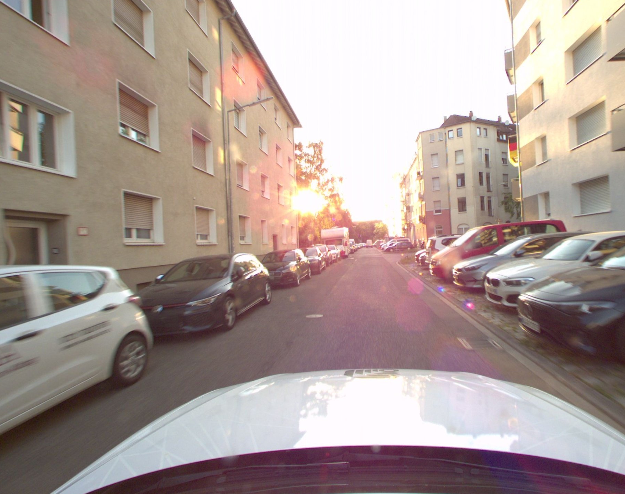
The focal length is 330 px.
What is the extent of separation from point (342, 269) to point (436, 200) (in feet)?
114

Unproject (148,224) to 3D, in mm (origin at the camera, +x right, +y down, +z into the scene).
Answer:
(-5219, -751, 12009)

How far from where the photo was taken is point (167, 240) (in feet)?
40.9

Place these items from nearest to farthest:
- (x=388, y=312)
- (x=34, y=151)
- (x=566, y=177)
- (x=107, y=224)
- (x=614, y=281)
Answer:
(x=614, y=281) < (x=388, y=312) < (x=34, y=151) < (x=107, y=224) < (x=566, y=177)

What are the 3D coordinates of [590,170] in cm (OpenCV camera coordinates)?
(1076, -294, 1135)

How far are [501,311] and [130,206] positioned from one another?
10.7 m

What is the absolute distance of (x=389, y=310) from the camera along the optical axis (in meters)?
7.00

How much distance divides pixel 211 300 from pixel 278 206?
20652 mm

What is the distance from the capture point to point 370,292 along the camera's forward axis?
31.8 feet

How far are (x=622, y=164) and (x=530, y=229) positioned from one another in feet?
12.6

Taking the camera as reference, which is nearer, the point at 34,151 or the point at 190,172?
the point at 34,151

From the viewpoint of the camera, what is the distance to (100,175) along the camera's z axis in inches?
383

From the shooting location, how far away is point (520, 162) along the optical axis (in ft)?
55.9

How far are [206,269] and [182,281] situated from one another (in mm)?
1454

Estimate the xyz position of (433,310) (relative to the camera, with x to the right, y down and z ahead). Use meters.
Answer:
(2.61, 1.34, 6.84)

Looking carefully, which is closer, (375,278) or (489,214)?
(375,278)

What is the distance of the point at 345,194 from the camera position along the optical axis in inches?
2010

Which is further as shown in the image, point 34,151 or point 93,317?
point 34,151

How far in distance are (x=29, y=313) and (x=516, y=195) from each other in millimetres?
23026

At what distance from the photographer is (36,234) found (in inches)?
367

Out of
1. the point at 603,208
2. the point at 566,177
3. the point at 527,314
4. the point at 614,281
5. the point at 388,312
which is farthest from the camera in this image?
the point at 566,177

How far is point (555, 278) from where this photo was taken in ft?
13.6

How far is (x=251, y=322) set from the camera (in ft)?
22.3
